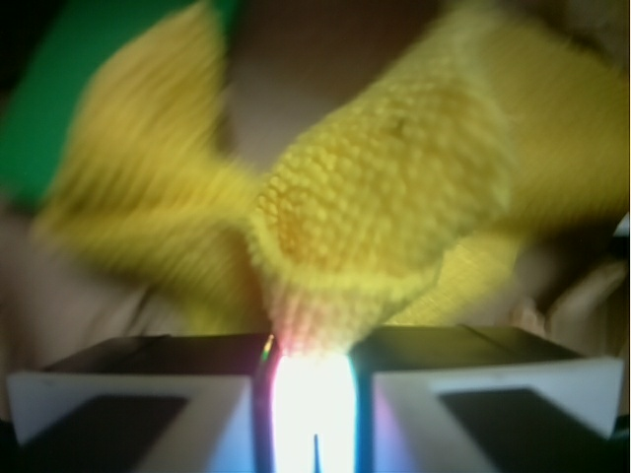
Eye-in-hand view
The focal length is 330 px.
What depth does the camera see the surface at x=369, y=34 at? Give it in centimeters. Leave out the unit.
8.6
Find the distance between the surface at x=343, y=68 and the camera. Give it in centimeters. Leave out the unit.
8.8
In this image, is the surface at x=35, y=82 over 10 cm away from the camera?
no
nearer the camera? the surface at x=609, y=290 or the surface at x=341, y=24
surface at x=341, y=24
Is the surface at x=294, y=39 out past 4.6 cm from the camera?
yes
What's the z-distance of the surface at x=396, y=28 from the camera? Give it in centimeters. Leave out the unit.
8.5
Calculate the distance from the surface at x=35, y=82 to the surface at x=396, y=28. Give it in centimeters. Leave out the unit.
8.9
